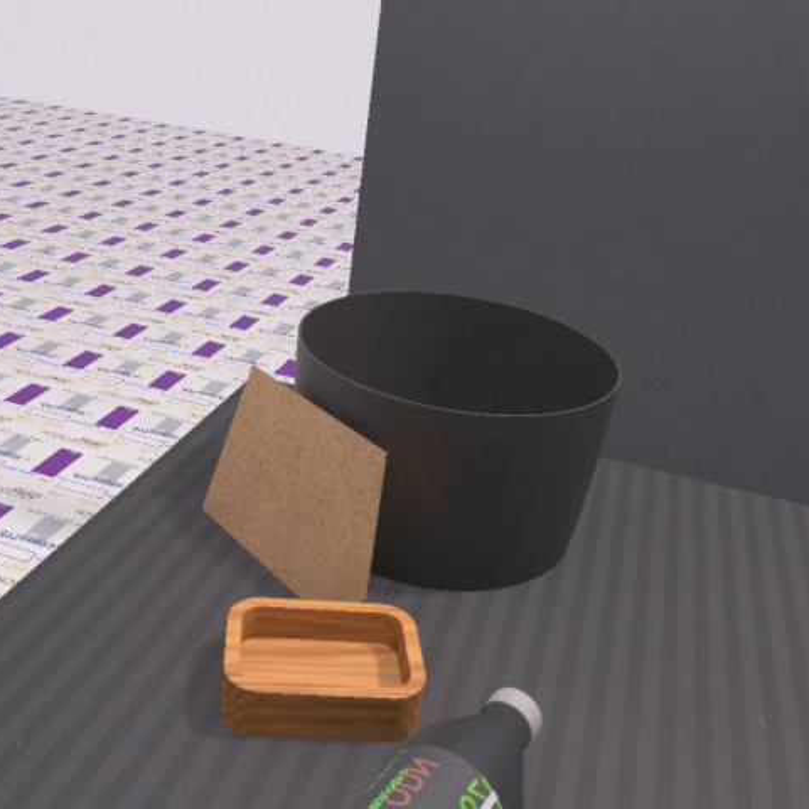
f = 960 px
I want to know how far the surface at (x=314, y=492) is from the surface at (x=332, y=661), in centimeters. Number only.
12
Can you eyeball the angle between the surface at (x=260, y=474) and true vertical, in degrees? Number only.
19
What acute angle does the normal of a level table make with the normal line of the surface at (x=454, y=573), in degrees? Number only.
84
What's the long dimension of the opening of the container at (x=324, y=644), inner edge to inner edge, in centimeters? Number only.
10
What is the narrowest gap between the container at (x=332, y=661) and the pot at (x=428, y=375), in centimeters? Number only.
7
